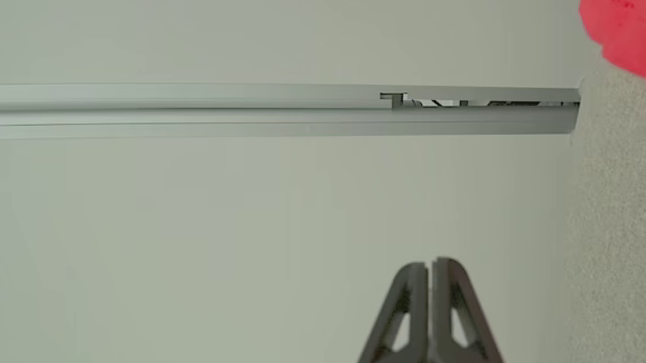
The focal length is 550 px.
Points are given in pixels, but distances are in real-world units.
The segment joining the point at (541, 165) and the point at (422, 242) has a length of 201 millimeters.
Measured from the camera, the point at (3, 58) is 740 millimeters away.
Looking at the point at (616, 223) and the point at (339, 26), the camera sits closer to the point at (616, 223).
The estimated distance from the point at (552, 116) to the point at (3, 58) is 683 millimeters.
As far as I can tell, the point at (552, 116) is 687 millimeters from the camera.
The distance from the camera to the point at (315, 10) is 689 millimeters.
